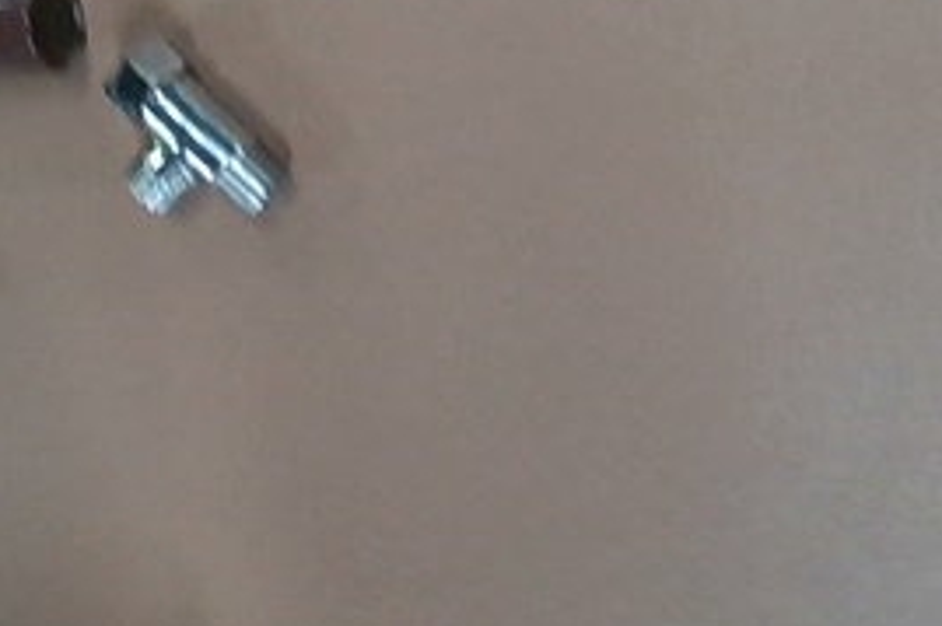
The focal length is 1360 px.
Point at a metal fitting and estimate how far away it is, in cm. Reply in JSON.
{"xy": [201, 145], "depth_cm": 39.9}
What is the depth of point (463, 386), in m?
0.424
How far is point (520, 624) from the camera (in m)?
0.448
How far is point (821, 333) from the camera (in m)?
0.387
